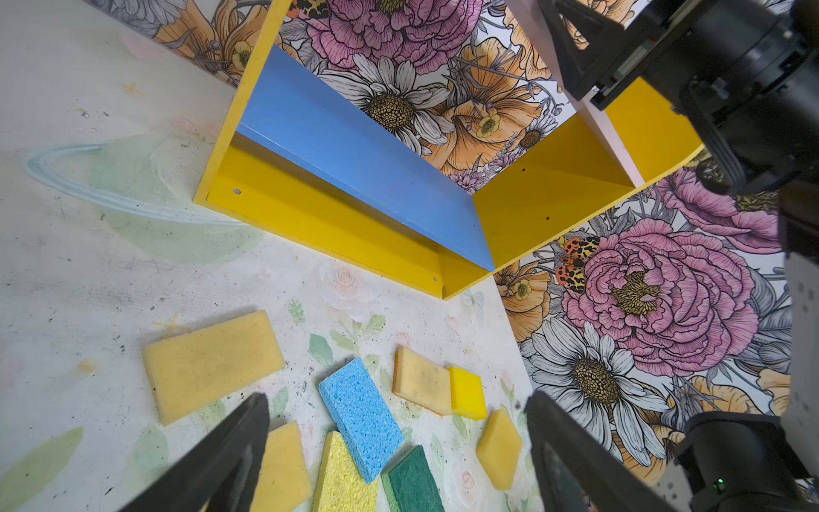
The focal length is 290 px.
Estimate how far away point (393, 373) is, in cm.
46.6
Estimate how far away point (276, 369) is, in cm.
33.2
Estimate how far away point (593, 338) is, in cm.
75.2
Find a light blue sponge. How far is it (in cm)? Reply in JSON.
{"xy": [362, 417], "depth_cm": 36.9}
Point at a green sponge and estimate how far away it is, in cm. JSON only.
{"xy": [410, 489], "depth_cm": 37.6}
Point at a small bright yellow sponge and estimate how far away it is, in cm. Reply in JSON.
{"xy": [465, 382], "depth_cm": 53.4}
